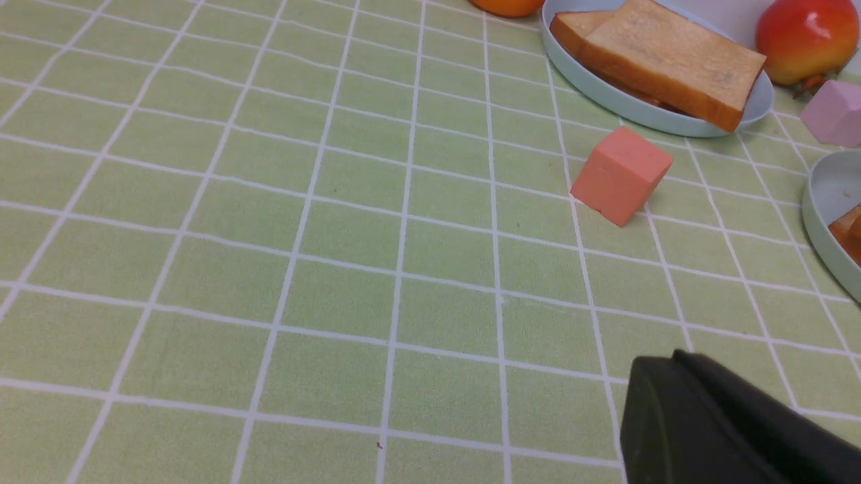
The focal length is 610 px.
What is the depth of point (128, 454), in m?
0.185
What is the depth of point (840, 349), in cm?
30.2
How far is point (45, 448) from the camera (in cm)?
18.1
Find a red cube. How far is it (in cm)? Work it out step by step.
Location: (621, 175)
Edges: (596, 210), (644, 139)
Apparent span = sqrt((644 - 596)^2 + (210 - 139)^2) = 86 px
Physical span: about 4.5 cm
Depth = focal length * physical span / apparent span = 610 * 4.5 / 86 = 31.9 cm
